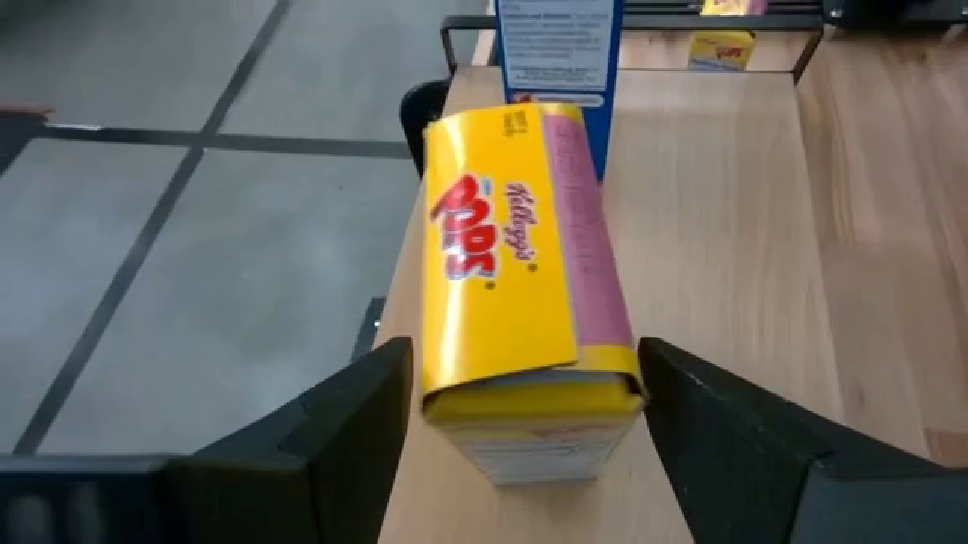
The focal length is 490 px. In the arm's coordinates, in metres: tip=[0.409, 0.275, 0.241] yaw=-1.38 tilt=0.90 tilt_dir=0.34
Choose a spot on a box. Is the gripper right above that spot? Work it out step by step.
Box: pixel (533, 377)
Where the gripper would land: (532, 361)
Gap right in the image ≈ 0.002 m
Gap up in the image ≈ -0.012 m
Image right, in the arm's axes = (cos(yaw), sin(yaw)) = (cos(-1.38), sin(-1.38)) = (0.190, -0.982)
Image up, in the arm's axes = (-sin(yaw), cos(yaw)) = (0.982, 0.190)
Move = gap right · image right + gap up · image up = 0.002 · (0.190, -0.982) + (-0.012) · (0.982, 0.190) = (-0.011, -0.004) m
Goal = tip + move = (0.409, 0.275) + (-0.011, -0.004) = (0.398, 0.271) m
Length of the move = √((-0.011)² + (-0.004)²) = 0.012 m
Lined up (within 0.02 m)? 0.012 < 0.02, so yes
